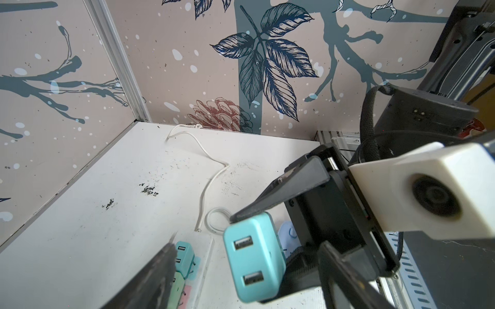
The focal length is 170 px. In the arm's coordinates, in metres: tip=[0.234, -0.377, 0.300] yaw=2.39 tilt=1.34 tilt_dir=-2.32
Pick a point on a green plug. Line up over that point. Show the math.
Green plug: pixel (177, 290)
Where the gripper would land: (245, 258)
Gap right in the picture ≈ -0.107 m
Gap up in the picture ≈ 0.037 m (measured in the arm's xy plane; from this camera angle, the point appears below the landing spot)
Picture right, in the arm's axes = (cos(yaw), sin(yaw)) = (cos(2.39), sin(2.39)) = (-0.731, 0.683)
Picture up, in the arm's axes = (-sin(yaw), cos(yaw)) = (-0.683, -0.731)
Move = gap right × picture right + gap up × picture up = -0.107 × (-0.731, 0.683) + 0.037 × (-0.683, -0.731) = (0.053, -0.100) m
New position = tip + move = (0.234, -0.377) + (0.053, -0.100) = (0.287, -0.477) m
Length of the move = √(0.053² + (-0.100)²) = 0.113 m
Lined up to begin with (within 0.02 m)? 0.113 ≥ 0.02, so no
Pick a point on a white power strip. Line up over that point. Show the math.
White power strip: pixel (205, 254)
Where the gripper would land: (245, 258)
Gap right in the picture ≈ -0.079 m
Gap up in the picture ≈ 0.098 m
Picture right, in the arm's axes = (cos(yaw), sin(yaw)) = (cos(2.39), sin(2.39)) = (-0.731, 0.683)
Picture up, in the arm's axes = (-sin(yaw), cos(yaw)) = (-0.683, -0.731)
Move = gap right × picture right + gap up × picture up = -0.079 × (-0.731, 0.683) + 0.098 × (-0.683, -0.731) = (-0.009, -0.126) m
New position = tip + move = (0.234, -0.377) + (-0.009, -0.126) = (0.225, -0.503) m
Length of the move = √((-0.009)² + (-0.126)²) = 0.126 m
Lined up to begin with (within 0.02 m)? 0.126 ≥ 0.02, so no
